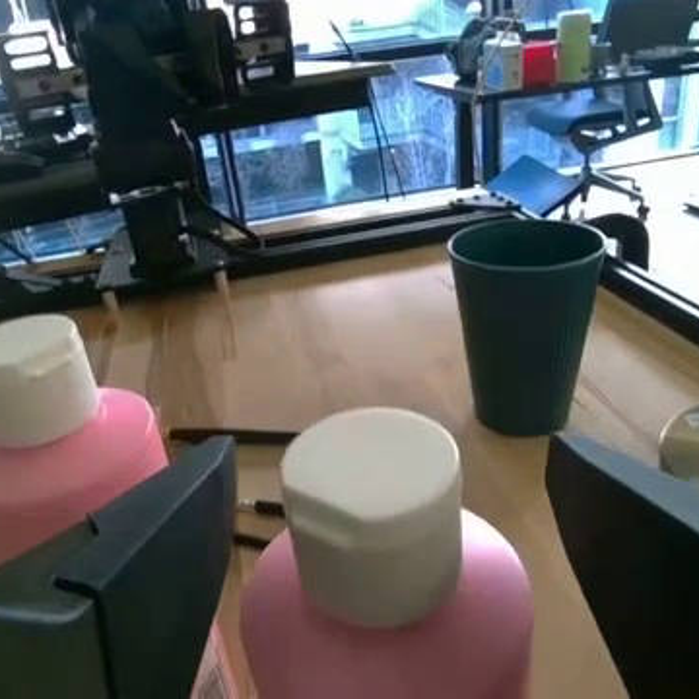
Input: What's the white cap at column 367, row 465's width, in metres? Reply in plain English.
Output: About 0.024 metres across.
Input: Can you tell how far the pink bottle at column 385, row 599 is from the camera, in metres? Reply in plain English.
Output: 0.086 metres or so.
